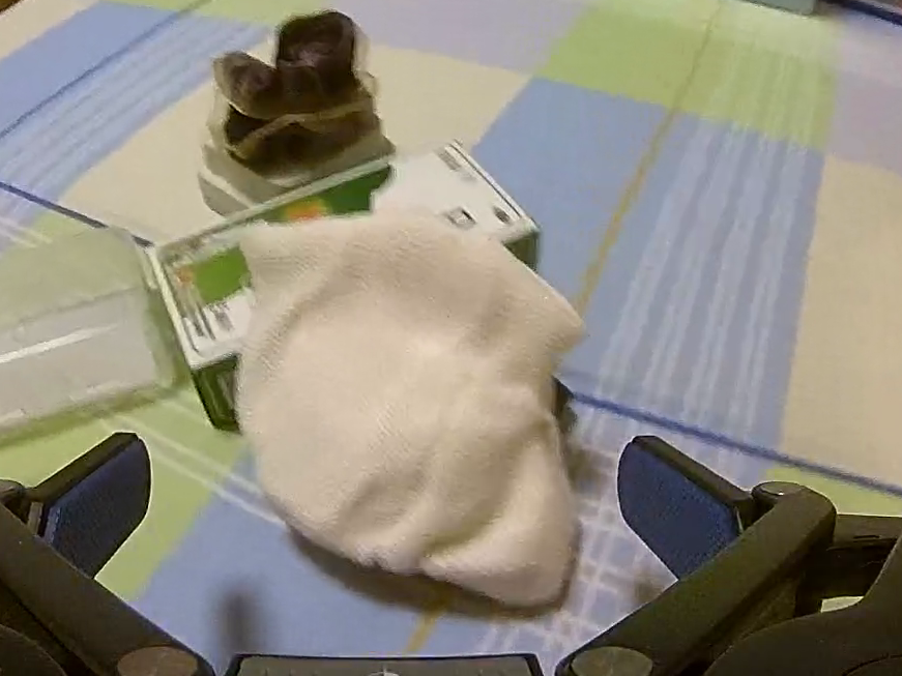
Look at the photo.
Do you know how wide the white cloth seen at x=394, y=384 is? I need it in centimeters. Just about 7.5 cm.
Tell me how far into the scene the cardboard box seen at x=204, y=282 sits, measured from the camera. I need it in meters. 0.227 m from the camera.
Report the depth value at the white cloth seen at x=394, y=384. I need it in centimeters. Maybe 17.1 cm.
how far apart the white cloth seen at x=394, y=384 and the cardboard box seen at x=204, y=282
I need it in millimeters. About 82 mm apart.
